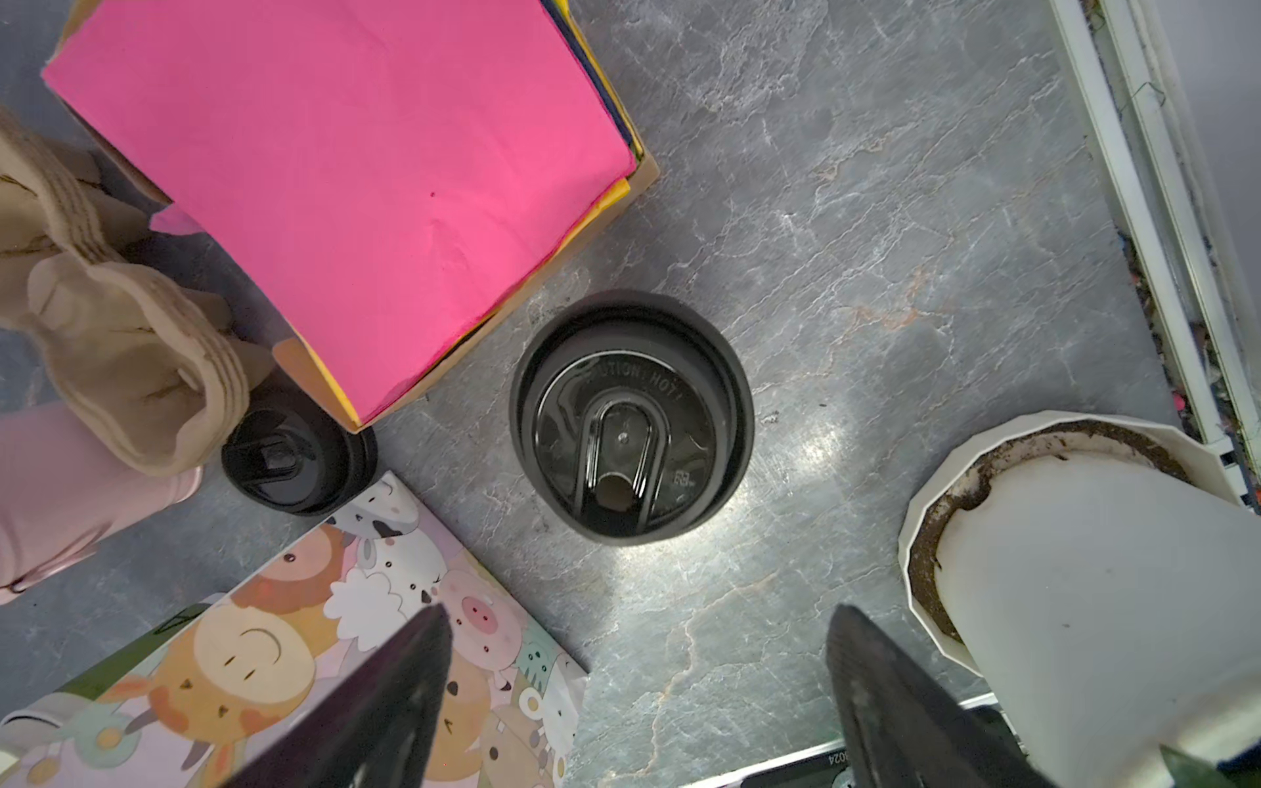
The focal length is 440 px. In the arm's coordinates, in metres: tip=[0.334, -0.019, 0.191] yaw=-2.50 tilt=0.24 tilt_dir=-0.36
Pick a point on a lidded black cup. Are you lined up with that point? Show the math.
Lidded black cup: pixel (632, 415)
Where the gripper would land: (658, 497)
Gap right in the picture ≈ -0.010 m
Gap up in the picture ≈ 0.027 m
Picture right, in the arm's axes = (cos(yaw), sin(yaw)) = (cos(-2.50), sin(-2.50)) = (-0.801, -0.598)
Picture up, in the arm's axes = (-sin(yaw), cos(yaw)) = (0.598, -0.801)
Move = gap right · picture right + gap up · picture up = -0.010 · (-0.801, -0.598) + 0.027 · (0.598, -0.801) = (0.024, -0.016) m
Goal = tip + move = (0.334, -0.019) + (0.024, -0.016) = (0.358, -0.035) m
Distance to move = √(0.024² + (-0.016)²) = 0.029 m
Lined up (within 0.02 m)? 0.029 ≥ 0.02, so no
